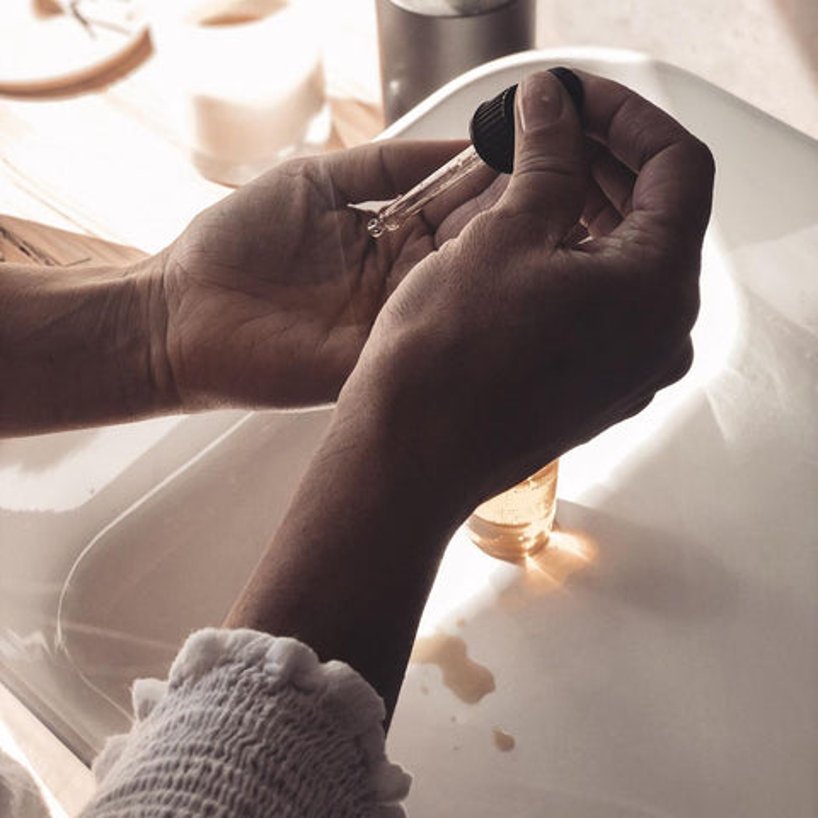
Query: Measure the width of the black dropper cap at (503, 121) from the image.
Result: 0.020 meters
Query: From the camera, how far is the glass dropper pipette at (472, 157)?
Result: 0.560 meters
